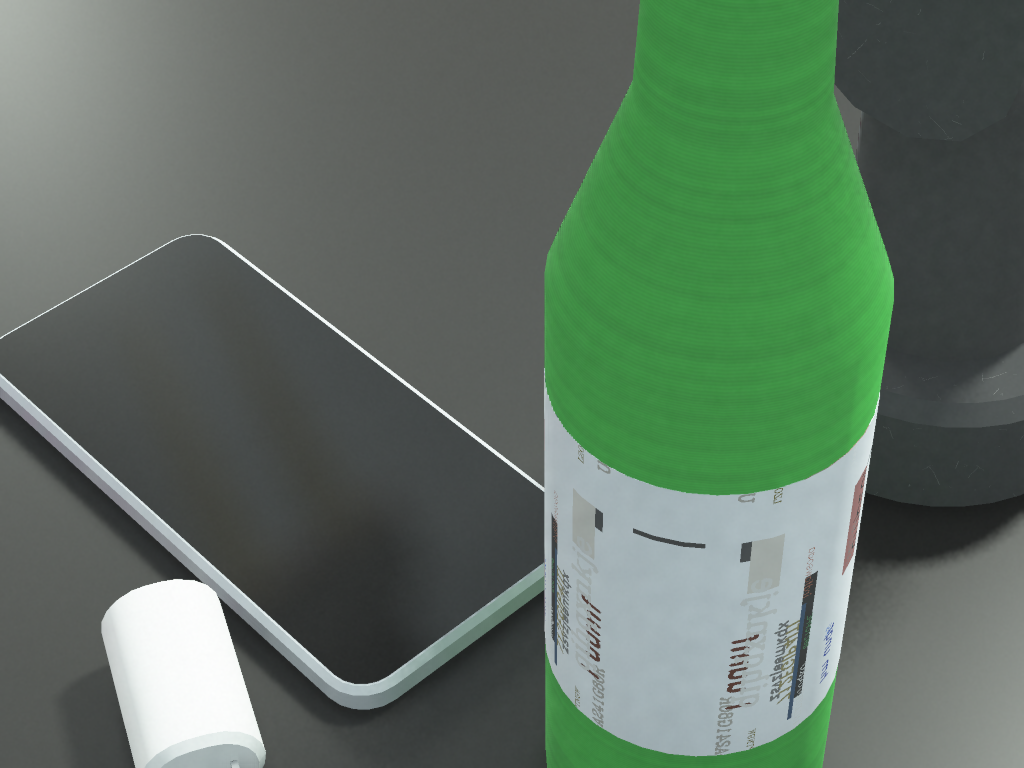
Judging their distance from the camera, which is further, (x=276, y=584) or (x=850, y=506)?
(x=276, y=584)

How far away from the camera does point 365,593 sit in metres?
0.485

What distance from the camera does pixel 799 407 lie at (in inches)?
13.76

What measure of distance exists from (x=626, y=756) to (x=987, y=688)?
0.326ft

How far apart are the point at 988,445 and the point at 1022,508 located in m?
0.027

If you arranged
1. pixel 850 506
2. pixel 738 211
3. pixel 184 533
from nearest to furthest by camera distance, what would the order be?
pixel 738 211, pixel 850 506, pixel 184 533

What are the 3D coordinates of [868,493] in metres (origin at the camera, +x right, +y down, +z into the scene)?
(0.086, 0.026, 0.511)

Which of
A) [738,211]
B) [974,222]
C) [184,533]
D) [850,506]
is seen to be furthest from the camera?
[184,533]

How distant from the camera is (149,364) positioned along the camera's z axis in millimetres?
539

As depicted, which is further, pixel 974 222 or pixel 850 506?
pixel 974 222

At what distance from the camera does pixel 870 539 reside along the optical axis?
1.658 ft

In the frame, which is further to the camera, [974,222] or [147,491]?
[147,491]

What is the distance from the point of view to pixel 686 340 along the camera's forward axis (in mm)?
341

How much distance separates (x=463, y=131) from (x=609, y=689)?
25.1 centimetres

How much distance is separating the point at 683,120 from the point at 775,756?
151 millimetres

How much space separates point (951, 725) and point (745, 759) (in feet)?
0.234

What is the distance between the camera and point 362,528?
19.64 inches

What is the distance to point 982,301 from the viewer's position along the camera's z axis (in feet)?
1.592

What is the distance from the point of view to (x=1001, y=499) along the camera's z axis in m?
0.508

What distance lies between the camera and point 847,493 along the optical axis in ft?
1.238

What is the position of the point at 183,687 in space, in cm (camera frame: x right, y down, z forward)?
(-6.9, 6.4, 44.8)

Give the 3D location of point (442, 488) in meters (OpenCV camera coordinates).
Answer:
(-0.017, 0.025, 0.508)

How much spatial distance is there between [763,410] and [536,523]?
6.25 inches
